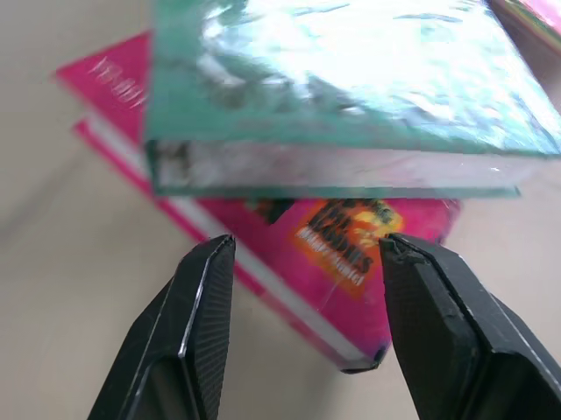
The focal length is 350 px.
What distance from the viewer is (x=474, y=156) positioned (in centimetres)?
12.1

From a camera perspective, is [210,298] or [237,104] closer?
[210,298]

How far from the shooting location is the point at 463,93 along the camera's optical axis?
13.2cm

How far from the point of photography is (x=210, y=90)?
10.1 cm

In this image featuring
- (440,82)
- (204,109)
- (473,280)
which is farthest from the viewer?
(440,82)

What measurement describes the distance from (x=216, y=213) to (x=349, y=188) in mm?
50

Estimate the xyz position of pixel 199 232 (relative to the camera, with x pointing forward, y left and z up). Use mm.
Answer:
(133, 29, -9)

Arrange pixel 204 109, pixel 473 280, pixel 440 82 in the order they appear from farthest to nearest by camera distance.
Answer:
pixel 440 82
pixel 204 109
pixel 473 280

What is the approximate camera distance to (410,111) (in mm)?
119

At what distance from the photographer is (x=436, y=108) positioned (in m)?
0.12

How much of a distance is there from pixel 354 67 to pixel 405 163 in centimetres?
3.8

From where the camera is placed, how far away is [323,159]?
4.34 inches

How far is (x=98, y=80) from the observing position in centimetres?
12.2

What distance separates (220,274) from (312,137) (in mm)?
48

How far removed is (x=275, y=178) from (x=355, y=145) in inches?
1.11

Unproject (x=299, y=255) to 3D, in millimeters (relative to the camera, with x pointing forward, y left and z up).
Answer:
(122, -8, -16)

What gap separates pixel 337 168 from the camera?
116 mm

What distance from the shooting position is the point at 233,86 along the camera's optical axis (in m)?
0.10

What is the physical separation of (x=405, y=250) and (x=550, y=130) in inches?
4.09

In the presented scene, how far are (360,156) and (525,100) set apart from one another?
87mm

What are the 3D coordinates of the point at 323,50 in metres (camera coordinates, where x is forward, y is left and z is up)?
(0.118, -0.016, 0.055)

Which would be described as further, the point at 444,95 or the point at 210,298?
the point at 444,95

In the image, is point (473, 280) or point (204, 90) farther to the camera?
point (204, 90)
